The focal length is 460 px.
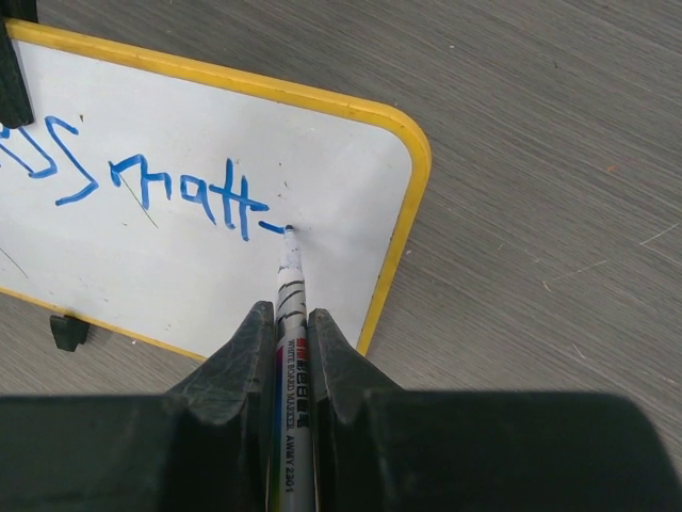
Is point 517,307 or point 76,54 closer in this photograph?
point 76,54

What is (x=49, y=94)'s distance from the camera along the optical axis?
6.72 inches

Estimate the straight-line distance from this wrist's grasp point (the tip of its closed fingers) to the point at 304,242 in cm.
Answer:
5.3

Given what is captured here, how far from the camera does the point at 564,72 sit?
13.35 inches

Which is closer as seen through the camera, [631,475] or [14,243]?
[631,475]

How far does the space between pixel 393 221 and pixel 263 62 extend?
9.09 inches

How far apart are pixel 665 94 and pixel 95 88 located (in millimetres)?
362

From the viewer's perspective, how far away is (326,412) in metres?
0.070

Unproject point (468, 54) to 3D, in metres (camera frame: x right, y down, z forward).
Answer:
(0.091, -0.145, 0.342)

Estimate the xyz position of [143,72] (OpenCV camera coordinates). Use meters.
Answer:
(-0.068, -0.064, 0.154)

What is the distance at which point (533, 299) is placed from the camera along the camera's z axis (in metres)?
0.328

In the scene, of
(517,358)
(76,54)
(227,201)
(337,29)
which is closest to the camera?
(76,54)

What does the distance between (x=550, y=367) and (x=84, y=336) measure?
33.1 cm

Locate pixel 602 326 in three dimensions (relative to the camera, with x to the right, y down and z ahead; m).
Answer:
(0.177, 0.048, 0.325)

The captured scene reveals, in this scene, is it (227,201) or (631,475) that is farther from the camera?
(227,201)

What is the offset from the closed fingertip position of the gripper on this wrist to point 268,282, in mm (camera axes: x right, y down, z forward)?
(-20, -7, 73)

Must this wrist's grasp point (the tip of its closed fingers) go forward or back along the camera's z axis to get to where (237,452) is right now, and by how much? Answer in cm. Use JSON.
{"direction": "back", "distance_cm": 8.8}

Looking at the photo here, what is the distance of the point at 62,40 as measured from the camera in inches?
5.99

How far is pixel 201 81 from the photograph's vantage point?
15.2 cm

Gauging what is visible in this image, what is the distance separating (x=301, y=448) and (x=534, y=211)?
0.936 feet

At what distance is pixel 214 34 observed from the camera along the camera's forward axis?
34.8cm

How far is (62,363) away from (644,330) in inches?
16.36

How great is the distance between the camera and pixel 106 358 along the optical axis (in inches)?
12.96

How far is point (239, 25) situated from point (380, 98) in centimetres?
12.4

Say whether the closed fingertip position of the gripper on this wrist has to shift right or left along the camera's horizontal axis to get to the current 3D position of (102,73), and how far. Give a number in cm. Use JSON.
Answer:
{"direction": "left", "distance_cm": 7.0}

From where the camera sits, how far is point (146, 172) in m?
0.188

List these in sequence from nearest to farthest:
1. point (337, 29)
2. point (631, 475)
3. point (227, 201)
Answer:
1. point (631, 475)
2. point (227, 201)
3. point (337, 29)
